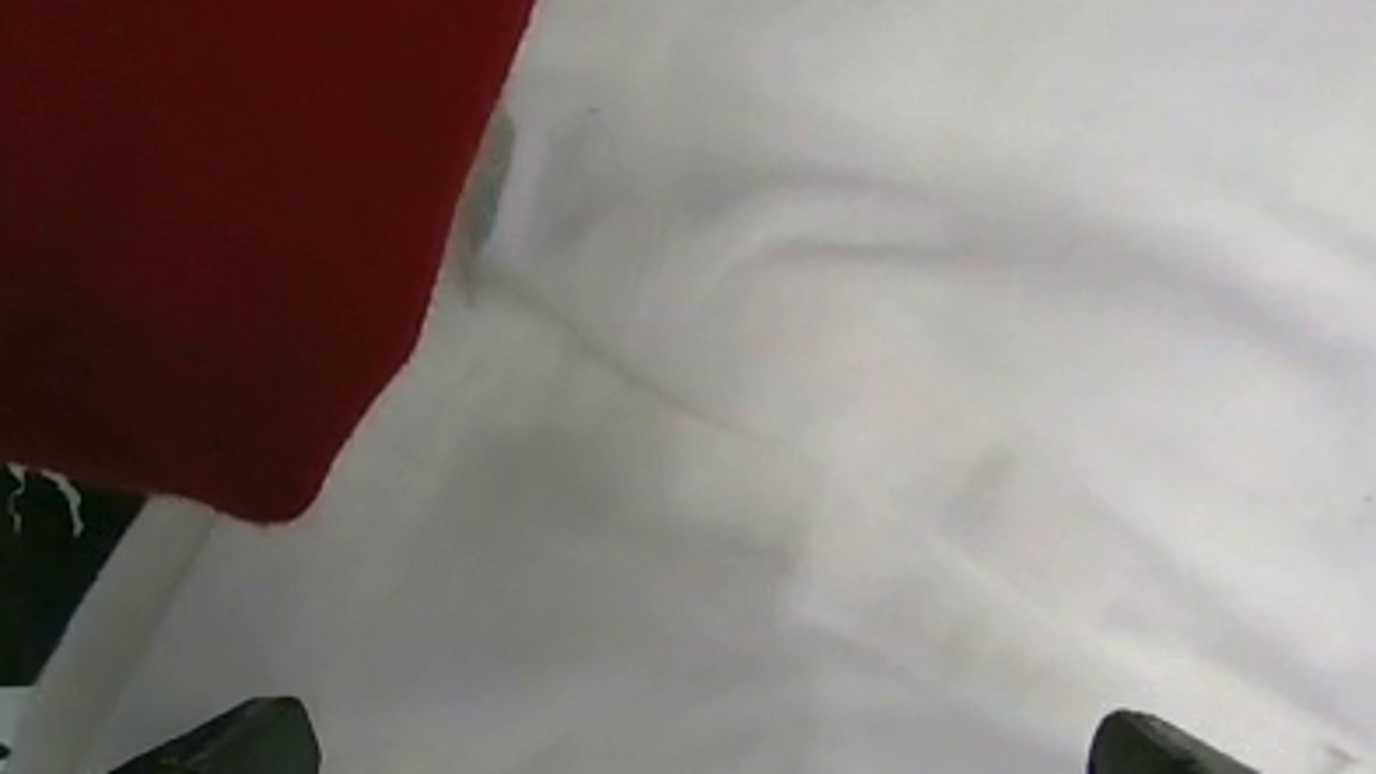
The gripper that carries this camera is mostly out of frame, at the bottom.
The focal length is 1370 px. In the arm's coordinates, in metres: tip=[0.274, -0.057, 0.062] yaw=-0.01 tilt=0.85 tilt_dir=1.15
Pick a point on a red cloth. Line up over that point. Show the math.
Red cloth: at (50, 68)
Going straight down, the gripper lands at: (552, 664)
Offset right in the picture ≈ -0.062 m
Offset up in the picture ≈ 0.057 m
Picture right, in the arm's axes = (cos(yaw), sin(yaw)) = (cos(-0.01), sin(-0.01)) = (1.000, -0.010)
Picture up, in the arm's axes = (-sin(yaw), cos(yaw)) = (0.010, 1.000)
Move = offset right · picture right + offset up · picture up = -0.062 · (1.000, -0.010) + 0.057 · (0.010, 1.000) = (-0.061, 0.058) m
Target = tip + move = (0.274, -0.057) + (-0.061, 0.058) = (0.213, 0.001) m
Length of the move = √((-0.061)² + 0.058²) = 0.084 m
Lined up already (within 0.02 m)? 0.084 ≥ 0.02, so no
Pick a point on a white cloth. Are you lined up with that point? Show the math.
White cloth: at (1045, 295)
Going straight down, the gripper lands at: (552, 664)
Offset right in the picture ≈ 0.081 m
Offset up in the picture ≈ 0.056 m
Picture right, in the arm's axes = (cos(yaw), sin(yaw)) = (cos(-0.01), sin(-0.01)) = (1.000, -0.010)
Picture up, in the arm's axes = (-sin(yaw), cos(yaw)) = (0.010, 1.000)
Move = offset right · picture right + offset up · picture up = 0.081 · (1.000, -0.010) + 0.056 · (0.010, 1.000) = (0.082, 0.055) m
Target = tip + move = (0.274, -0.057) + (0.082, 0.055) = (0.356, -0.002) m
Length of the move = √(0.082² + 0.055²) = 0.099 m
Lined up (within 0.02 m)? 0.099 ≥ 0.02, so no
